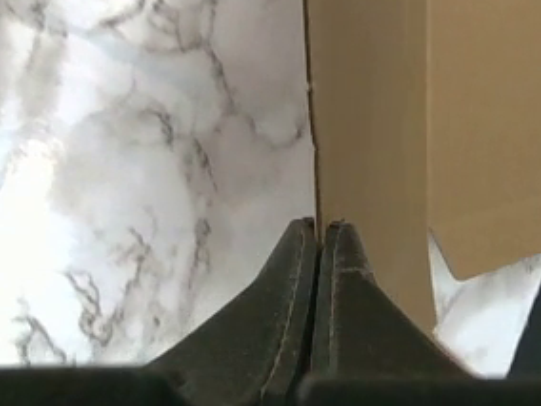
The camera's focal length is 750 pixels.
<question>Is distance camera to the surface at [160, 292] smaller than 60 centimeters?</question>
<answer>Yes</answer>
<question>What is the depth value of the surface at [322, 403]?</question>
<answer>Depth: 3.4 centimeters.</answer>
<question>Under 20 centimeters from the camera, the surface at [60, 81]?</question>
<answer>No</answer>
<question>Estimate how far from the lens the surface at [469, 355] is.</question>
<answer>I'd estimate 37.2 centimeters.</answer>
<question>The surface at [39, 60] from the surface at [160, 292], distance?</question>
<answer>The distance is about 11.3 centimeters.</answer>
